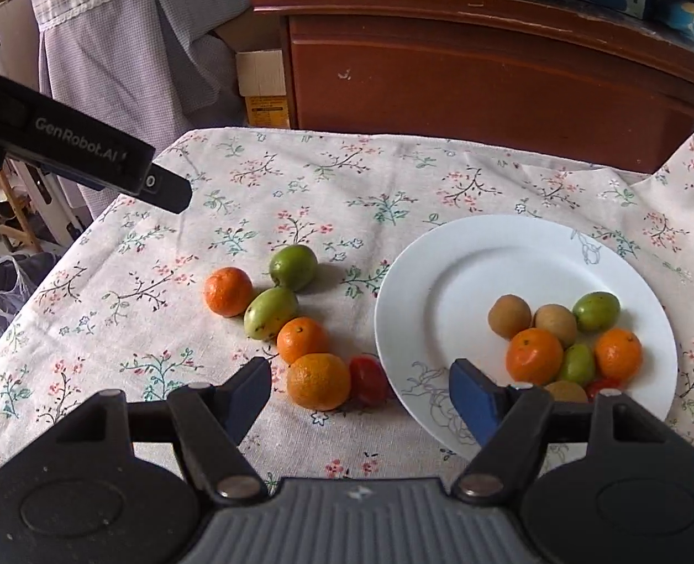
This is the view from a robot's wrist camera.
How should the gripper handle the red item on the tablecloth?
Grasp it gently to avoid bruising.

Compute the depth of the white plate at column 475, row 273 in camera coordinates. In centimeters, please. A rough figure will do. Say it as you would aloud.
twenty-seven centimetres

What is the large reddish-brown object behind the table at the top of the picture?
A piece of wooden furniture.

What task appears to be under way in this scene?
Small fruits appear to be being moved between the tablecloth and the plate.

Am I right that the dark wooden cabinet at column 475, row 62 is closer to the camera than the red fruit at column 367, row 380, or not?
nope

